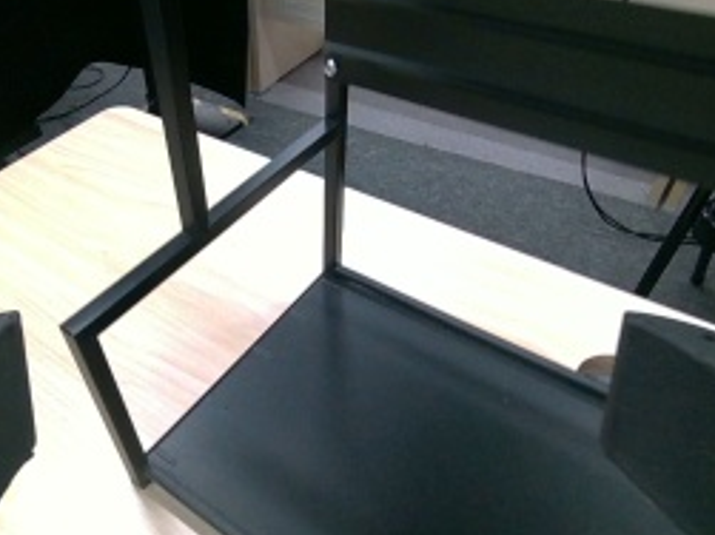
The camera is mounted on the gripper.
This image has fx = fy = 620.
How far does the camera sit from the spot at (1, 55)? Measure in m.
1.29 m
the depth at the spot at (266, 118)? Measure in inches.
71 in
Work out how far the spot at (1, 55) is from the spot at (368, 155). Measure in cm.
99 cm
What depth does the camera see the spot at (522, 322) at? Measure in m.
0.44 m
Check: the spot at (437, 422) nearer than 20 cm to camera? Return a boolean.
false
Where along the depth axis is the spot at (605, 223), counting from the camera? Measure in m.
1.64 m
